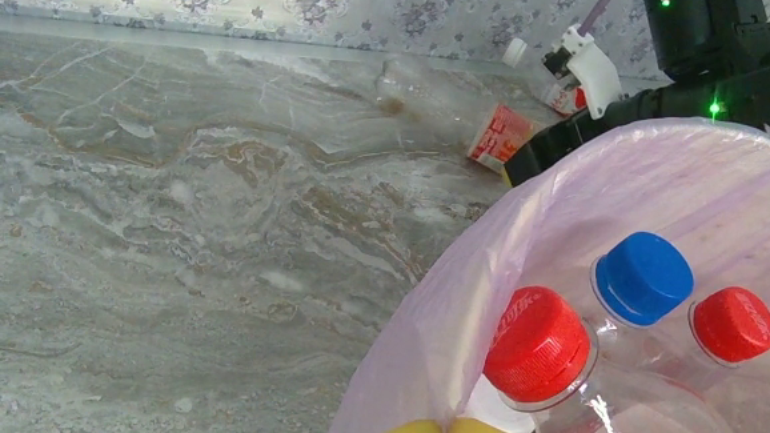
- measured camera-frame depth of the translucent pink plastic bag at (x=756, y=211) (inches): 8.2
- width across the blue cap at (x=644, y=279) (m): 0.032
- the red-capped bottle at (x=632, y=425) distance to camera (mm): 155
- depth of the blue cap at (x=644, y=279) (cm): 17.6
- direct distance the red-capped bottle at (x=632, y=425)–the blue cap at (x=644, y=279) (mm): 49
